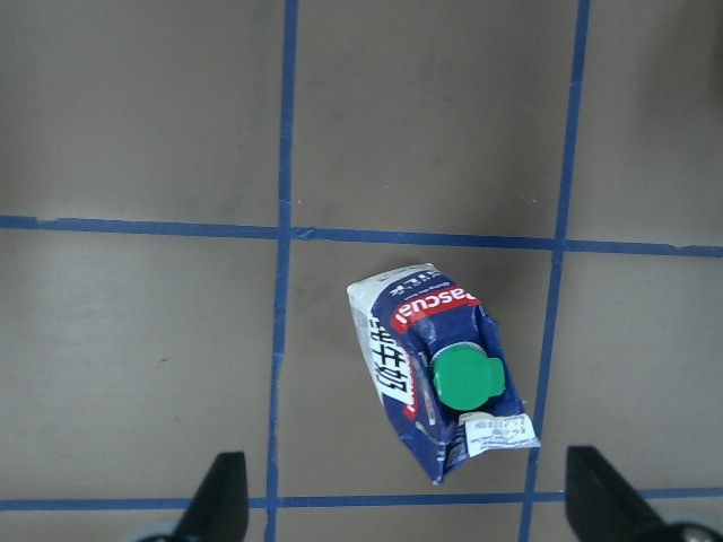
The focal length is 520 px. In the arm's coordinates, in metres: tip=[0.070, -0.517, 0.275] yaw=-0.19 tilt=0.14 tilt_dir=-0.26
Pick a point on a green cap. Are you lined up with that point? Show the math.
Green cap: at (468, 377)
Spot straight below the gripper: (336, 306)
Offset right in the image ≈ 0.050 m
Offset up in the image ≈ -0.006 m
Image right, in the arm's axes = (cos(yaw), sin(yaw)) = (cos(-0.19), sin(-0.19)) = (0.982, -0.189)
Image up, in the arm's axes = (-sin(yaw), cos(yaw)) = (0.189, 0.982)
Move = offset right · image right + offset up · image up = 0.050 · (0.982, -0.189) + (-0.006) · (0.189, 0.982) = (0.048, -0.015) m
New position = tip + move = (0.070, -0.517) + (0.048, -0.015) = (0.118, -0.532) m
Distance to move = √(0.048² + (-0.015)²) = 0.050 m
Lined up (within 0.02 m)? 0.050 ≥ 0.02, so no
